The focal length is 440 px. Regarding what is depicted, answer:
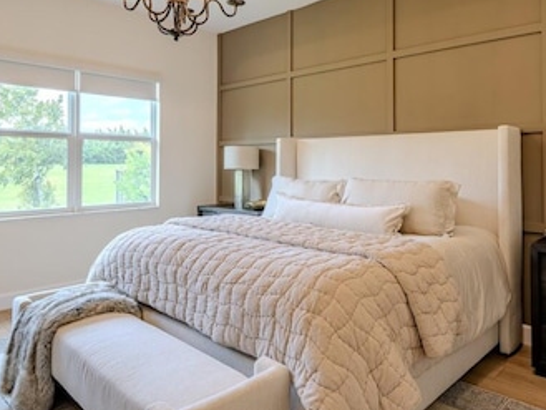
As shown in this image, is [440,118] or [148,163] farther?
[148,163]

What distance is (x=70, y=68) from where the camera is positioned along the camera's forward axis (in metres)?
4.03

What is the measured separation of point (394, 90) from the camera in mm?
3649

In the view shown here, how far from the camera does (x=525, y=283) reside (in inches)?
120

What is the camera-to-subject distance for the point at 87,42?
13.5ft

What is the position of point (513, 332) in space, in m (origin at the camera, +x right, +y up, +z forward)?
(1.57, -0.81, 2.96)

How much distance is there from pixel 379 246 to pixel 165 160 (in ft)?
10.5

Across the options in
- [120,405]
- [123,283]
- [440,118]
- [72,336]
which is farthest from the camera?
[440,118]

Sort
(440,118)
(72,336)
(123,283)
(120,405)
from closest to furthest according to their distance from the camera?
(120,405) → (72,336) → (123,283) → (440,118)

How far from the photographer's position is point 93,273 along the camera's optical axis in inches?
115

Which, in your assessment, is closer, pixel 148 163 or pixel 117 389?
pixel 117 389

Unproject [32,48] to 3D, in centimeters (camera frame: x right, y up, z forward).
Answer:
(-211, 138, 381)

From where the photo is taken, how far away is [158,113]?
4743mm

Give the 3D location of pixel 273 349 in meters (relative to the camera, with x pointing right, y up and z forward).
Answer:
(0.00, -0.53, 1.76)

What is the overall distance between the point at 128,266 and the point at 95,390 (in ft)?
2.69

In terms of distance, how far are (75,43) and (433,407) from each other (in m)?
4.04

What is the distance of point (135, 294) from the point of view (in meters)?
2.56

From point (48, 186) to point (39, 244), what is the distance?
520 millimetres

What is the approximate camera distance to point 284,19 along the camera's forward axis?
14.7ft

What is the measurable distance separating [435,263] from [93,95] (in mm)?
3542

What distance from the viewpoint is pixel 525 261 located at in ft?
10.1

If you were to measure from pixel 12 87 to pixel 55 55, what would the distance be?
0.46m

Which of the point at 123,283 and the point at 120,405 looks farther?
the point at 123,283
